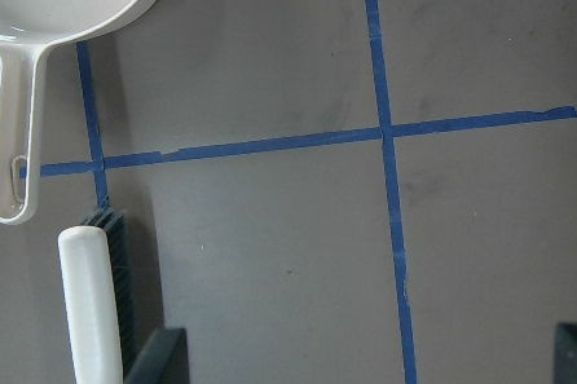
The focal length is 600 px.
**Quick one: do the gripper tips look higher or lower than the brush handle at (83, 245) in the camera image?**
Lower

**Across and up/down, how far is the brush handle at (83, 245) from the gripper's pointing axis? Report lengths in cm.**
Left: 19.7 cm; down: 6.4 cm

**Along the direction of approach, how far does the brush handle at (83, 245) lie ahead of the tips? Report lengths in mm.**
293 mm

